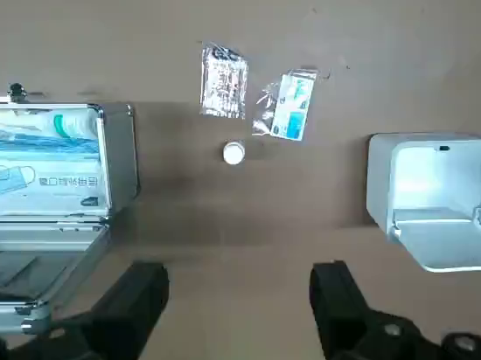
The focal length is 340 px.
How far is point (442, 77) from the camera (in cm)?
54.1
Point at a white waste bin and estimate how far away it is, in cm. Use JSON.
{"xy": [434, 196], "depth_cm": 57.1}
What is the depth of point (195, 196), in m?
0.584
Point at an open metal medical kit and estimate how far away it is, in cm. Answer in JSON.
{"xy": [40, 169], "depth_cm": 45.6}
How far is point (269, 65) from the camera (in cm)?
53.6
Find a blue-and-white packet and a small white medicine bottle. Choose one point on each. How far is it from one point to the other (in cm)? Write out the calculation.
Blue-and-white packet: pixel (289, 107), depth ≈ 55.1 cm
Small white medicine bottle: pixel (234, 153), depth ≈ 50.7 cm
Offset across the image ≈ 11.5 cm
Depth offset = 55.1 - 50.7 = 4.4 cm
Total distance = √(offset across the image² + depth offset²) = √(11.5² + 4.4²) = 12.3 cm
